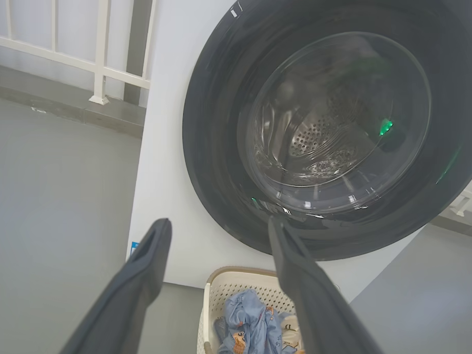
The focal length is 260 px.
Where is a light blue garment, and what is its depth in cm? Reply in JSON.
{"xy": [250, 319], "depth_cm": 48.5}
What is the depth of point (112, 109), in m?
1.15
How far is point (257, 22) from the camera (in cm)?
31.0
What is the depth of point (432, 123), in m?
0.40
